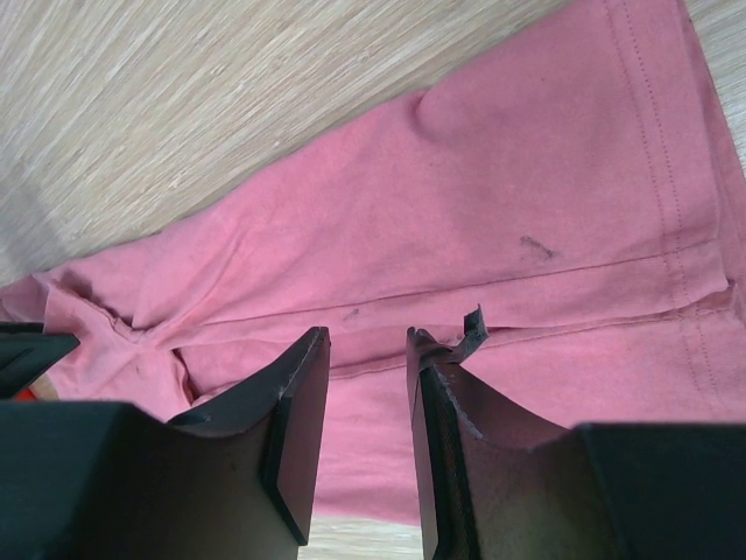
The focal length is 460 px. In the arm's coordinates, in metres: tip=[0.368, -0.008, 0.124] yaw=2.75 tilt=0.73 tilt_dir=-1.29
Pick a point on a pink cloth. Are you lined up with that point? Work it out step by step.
Pink cloth: at (557, 187)
Where the gripper would land if lowered vertically: (470, 256)
Offset right in the picture: about 0.038 m
Offset up in the picture: about 0.038 m
Picture right, in the arm's axes = (cos(yaw), sin(yaw)) = (cos(2.75), sin(2.75)) = (-0.924, 0.382)
Picture up, in the arm's axes = (-sin(yaw), cos(yaw)) = (-0.382, -0.924)
Move = offset right * picture right + offset up * picture up = 0.038 * (-0.924, 0.382) + 0.038 * (-0.382, -0.924) = (-0.050, -0.021) m
New position = tip + move = (0.368, -0.008) + (-0.050, -0.021) = (0.318, -0.029) m
Distance to move = sqrt((-0.050)^2 + (-0.021)^2) = 0.054 m
Lined up (within 0.02 m)? 0.054 >= 0.02, so no
